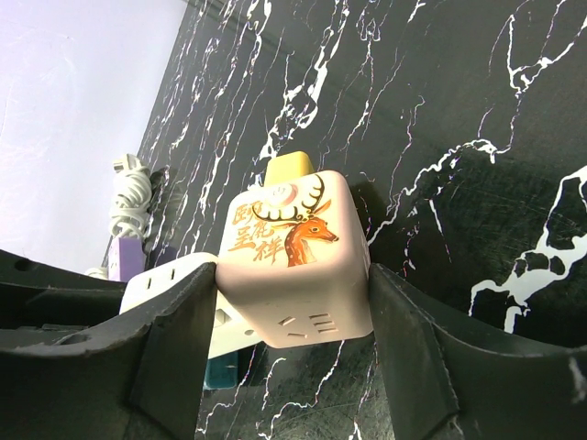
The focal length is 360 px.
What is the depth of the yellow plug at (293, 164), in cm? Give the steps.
Physical span ≈ 2.4 cm
Edges: (266, 173), (309, 160)
Span in the image = √((309 − 266)² + (173 − 160)²) = 45 px
Depth = focal length × physical span / span in the image = 360 × 2.4 / 45 = 19.2 cm
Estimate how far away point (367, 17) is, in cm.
24.0
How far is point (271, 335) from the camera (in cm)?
15.8
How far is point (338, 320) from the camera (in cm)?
14.6
